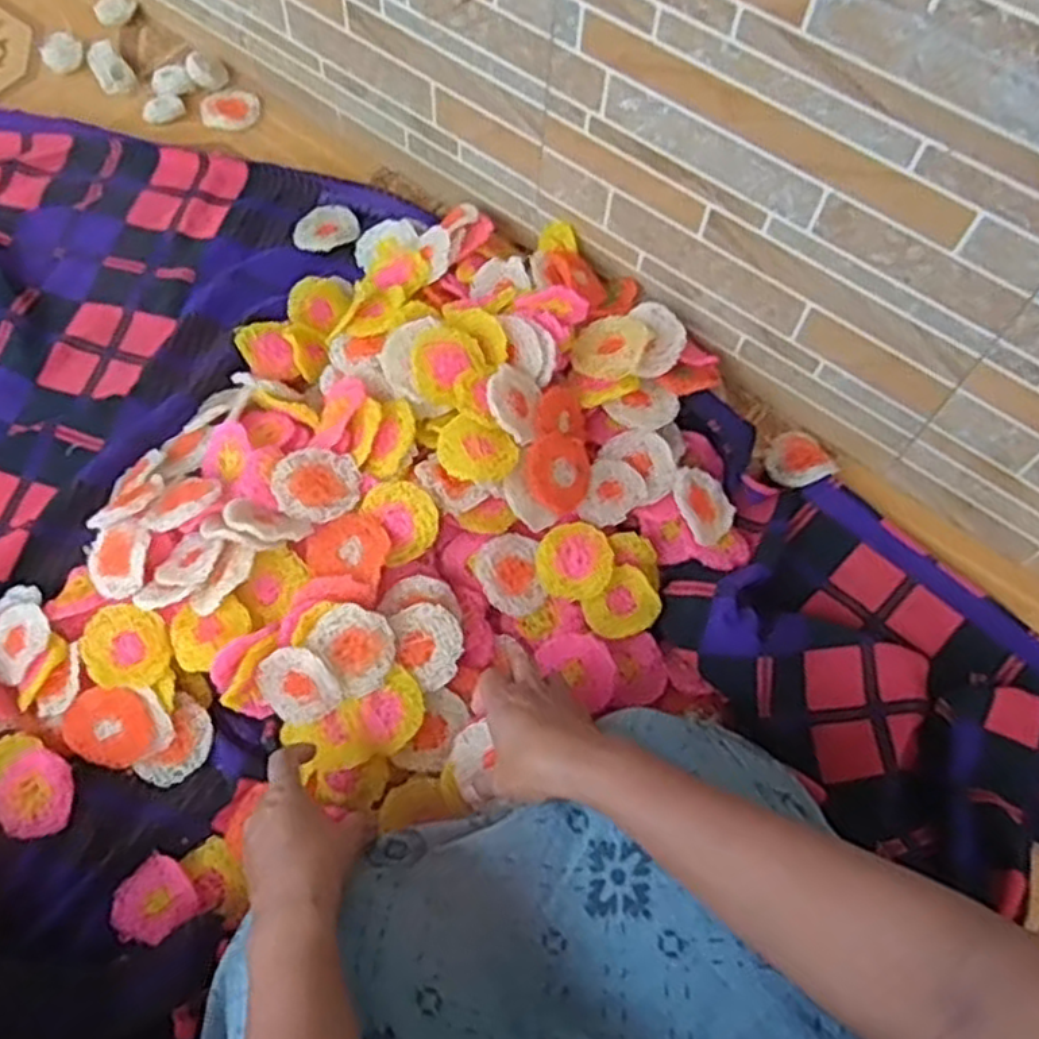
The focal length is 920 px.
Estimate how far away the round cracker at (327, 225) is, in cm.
95.5
